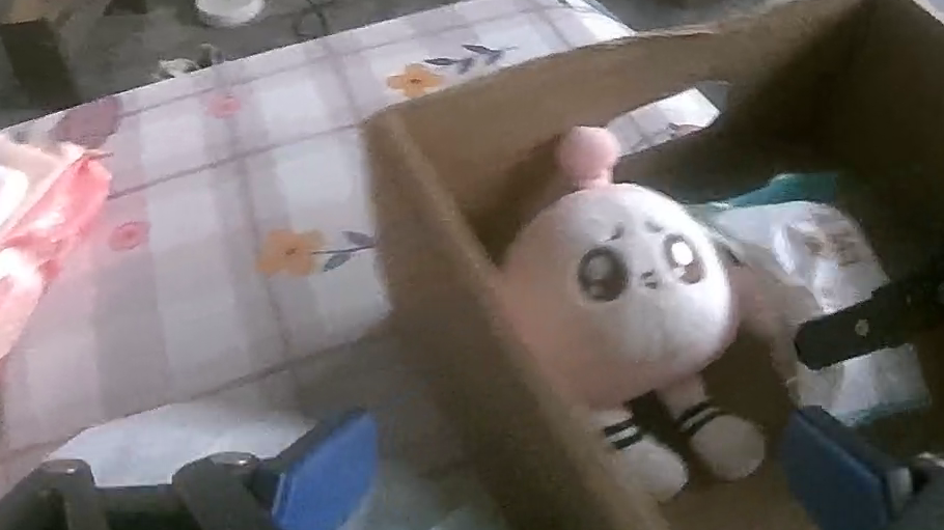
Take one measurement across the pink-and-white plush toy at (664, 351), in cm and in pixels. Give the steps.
Real size: about 13.0 cm
Edges: (553, 204), (753, 470)
Size in pixels = sqrt((753 - 553)^2 + (470 - 204)^2) = 333 px
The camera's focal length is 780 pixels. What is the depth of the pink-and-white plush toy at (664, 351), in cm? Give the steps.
Depth = focal length * real size / size in pixels = 780 * 13.0 / 333 = 30.5 cm
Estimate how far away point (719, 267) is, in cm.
31.0
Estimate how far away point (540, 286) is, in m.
0.283
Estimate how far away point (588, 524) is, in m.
0.194
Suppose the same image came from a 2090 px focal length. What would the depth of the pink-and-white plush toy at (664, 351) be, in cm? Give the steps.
Depth = focal length * real size / size in pixels = 2090 * 13.0 / 333 = 81.6 cm
